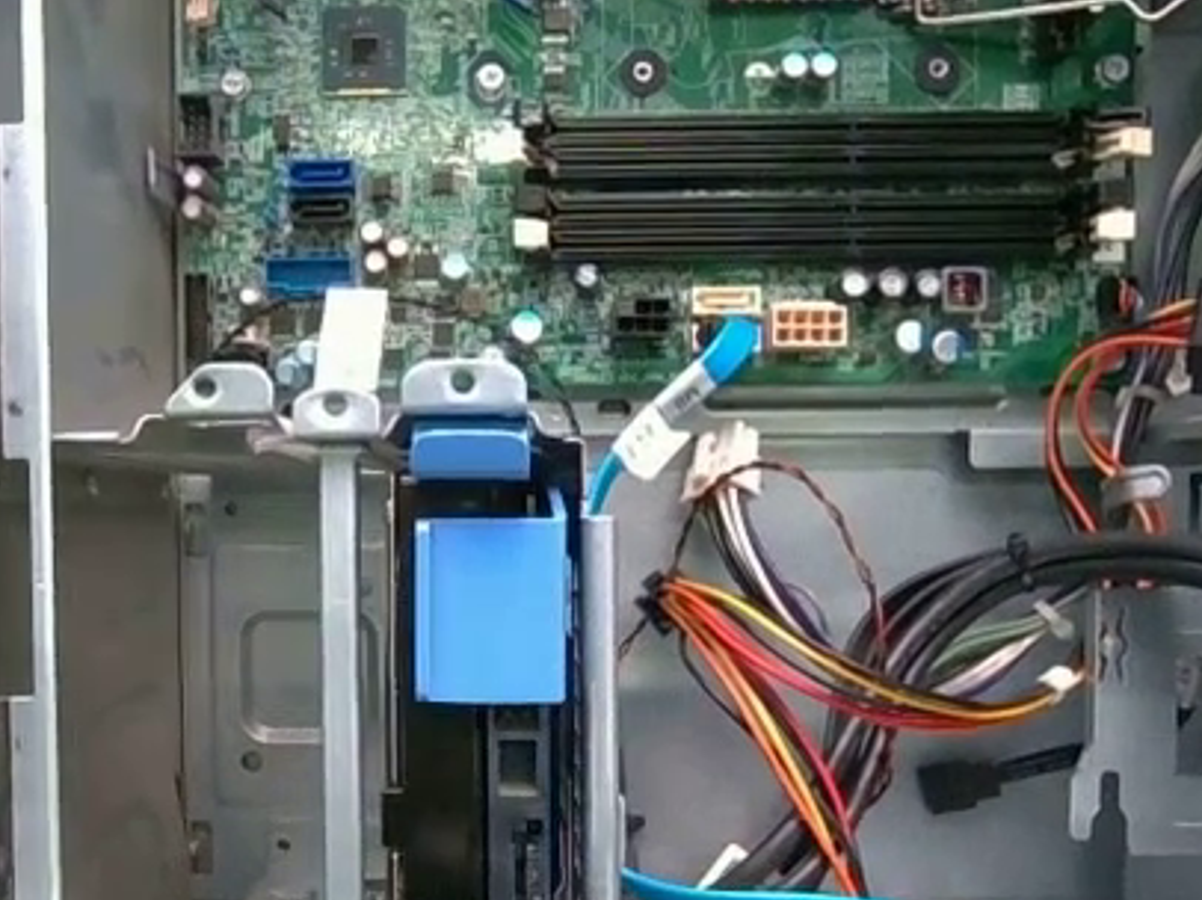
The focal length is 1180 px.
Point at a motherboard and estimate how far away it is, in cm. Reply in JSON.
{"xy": [584, 90], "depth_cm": 30.1}
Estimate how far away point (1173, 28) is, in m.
0.304
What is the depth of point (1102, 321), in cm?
29.8
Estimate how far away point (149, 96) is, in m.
0.285
